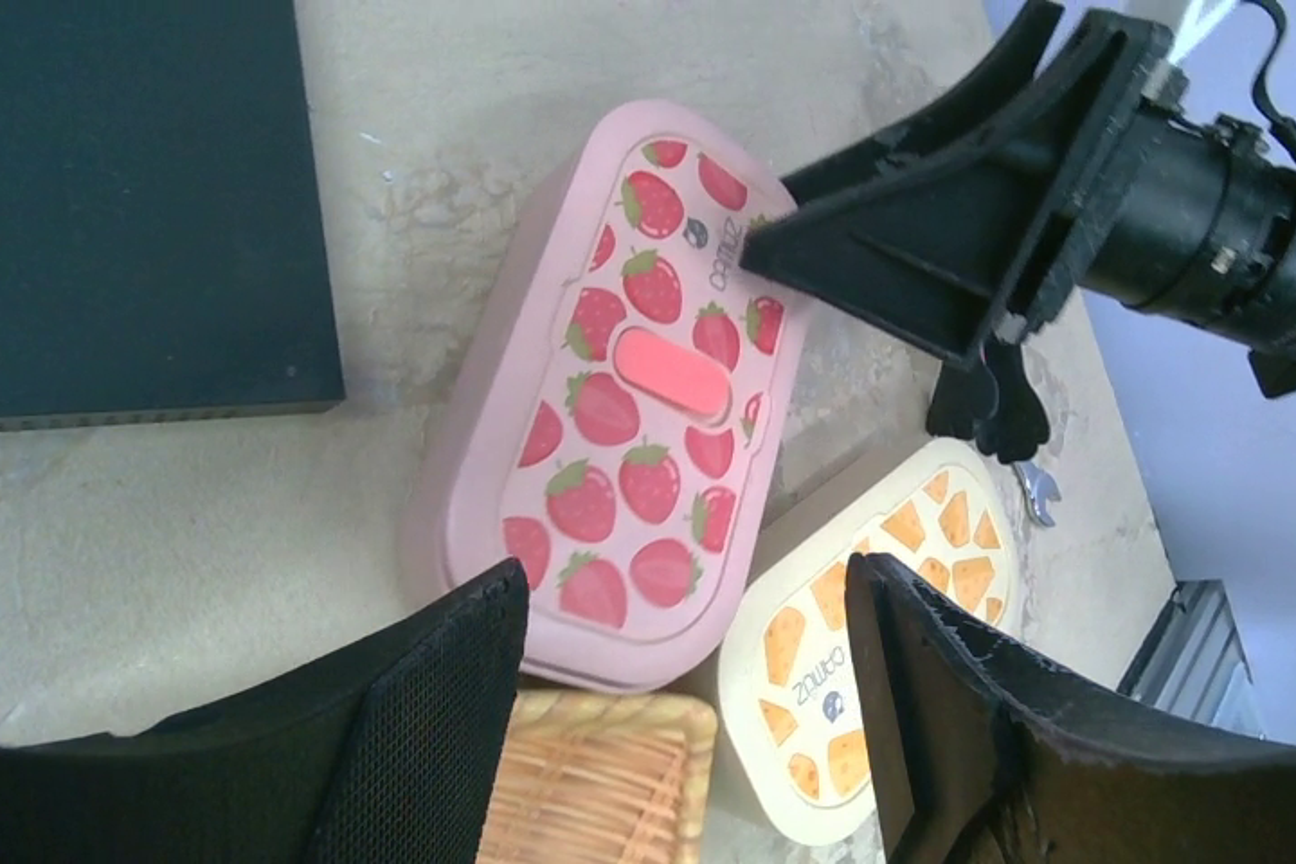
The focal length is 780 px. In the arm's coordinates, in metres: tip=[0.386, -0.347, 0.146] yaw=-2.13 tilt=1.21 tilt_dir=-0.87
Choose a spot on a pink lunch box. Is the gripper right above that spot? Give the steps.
Pink lunch box: pixel (603, 445)
Going straight down, the gripper lands at: (457, 594)
Offset right in the picture: about 0.021 m
Offset up in the picture: about 0.042 m
Picture right, in the arm's axes = (cos(yaw), sin(yaw)) = (cos(-2.13), sin(-2.13)) = (-0.531, -0.848)
Picture up, in the arm's axes = (-sin(yaw), cos(yaw)) = (0.848, -0.531)
Move = offset right * picture right + offset up * picture up = 0.021 * (-0.531, -0.848) + 0.042 * (0.848, -0.531) = (0.024, -0.040) m
Target = tip + move = (0.386, -0.347) + (0.024, -0.040) = (0.410, -0.387) m
Distance to move = sqrt(0.024^2 + (-0.040)^2) = 0.047 m
Lined up (within 0.02 m)? 0.047 >= 0.02, so no
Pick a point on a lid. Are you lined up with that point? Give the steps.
Lid: pixel (927, 513)
Going straight down, the gripper lands at: (457, 594)
Offset right in the picture: about 0.182 m
Offset up in the picture: about 0.039 m
Picture right, in the arm's axes = (cos(yaw), sin(yaw)) = (cos(-2.13), sin(-2.13)) = (-0.531, -0.848)
Picture up, in the arm's axes = (-sin(yaw), cos(yaw)) = (0.848, -0.531)
Move = offset right * picture right + offset up * picture up = 0.182 * (-0.531, -0.848) + 0.039 * (0.848, -0.531) = (-0.064, -0.175) m
Target = tip + move = (0.386, -0.347) + (-0.064, -0.175) = (0.322, -0.522) m
Distance to move = sqrt((-0.064)^2 + (-0.175)^2) = 0.186 m
Lined up (within 0.02 m)? 0.186 >= 0.02, so no
